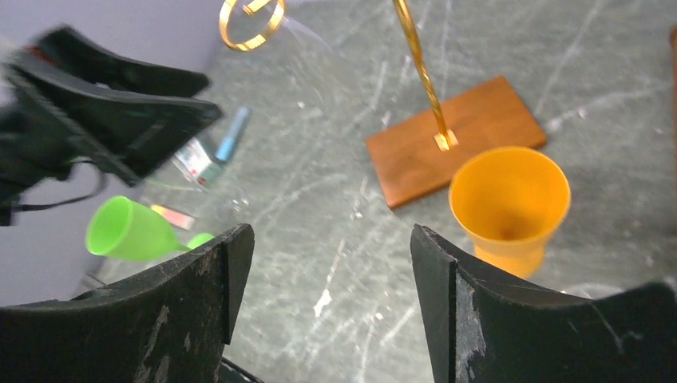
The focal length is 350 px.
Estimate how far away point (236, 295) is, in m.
0.13
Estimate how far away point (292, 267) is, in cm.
51.2
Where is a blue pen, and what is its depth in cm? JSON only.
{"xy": [224, 153], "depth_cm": 65.4}
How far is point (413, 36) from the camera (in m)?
0.28
